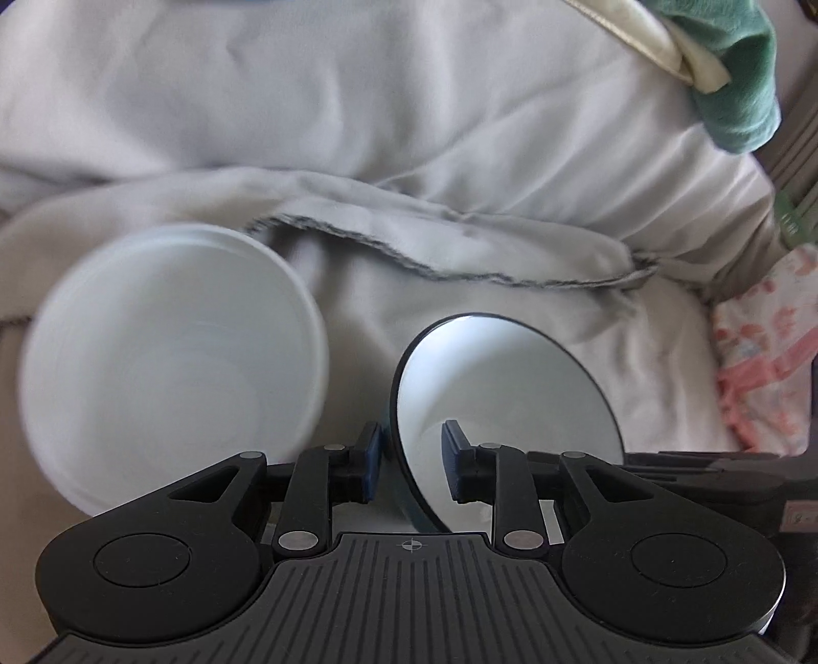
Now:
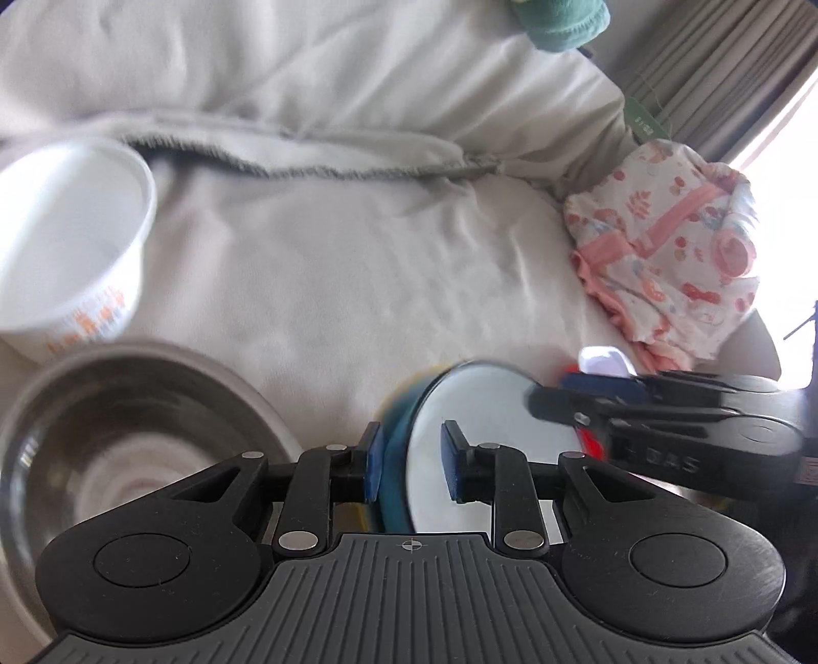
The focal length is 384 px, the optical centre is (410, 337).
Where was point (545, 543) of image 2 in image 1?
on the gripper
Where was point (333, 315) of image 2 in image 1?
hidden
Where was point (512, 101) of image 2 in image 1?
[682, 199]
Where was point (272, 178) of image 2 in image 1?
[442, 281]
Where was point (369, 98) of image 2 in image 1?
[545, 186]
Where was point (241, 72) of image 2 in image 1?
[409, 141]
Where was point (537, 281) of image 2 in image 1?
[690, 417]
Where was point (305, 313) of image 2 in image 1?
hidden
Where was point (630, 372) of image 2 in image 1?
hidden
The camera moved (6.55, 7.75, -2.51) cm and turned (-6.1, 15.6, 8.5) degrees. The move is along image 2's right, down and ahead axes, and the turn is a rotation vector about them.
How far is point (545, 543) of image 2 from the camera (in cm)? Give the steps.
In image 1: it moves with the camera, so can't triangulate
Depth ≈ 5.9 cm
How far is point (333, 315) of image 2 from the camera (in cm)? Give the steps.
In image 1: hidden, so can't triangulate
Depth ≈ 28.2 cm
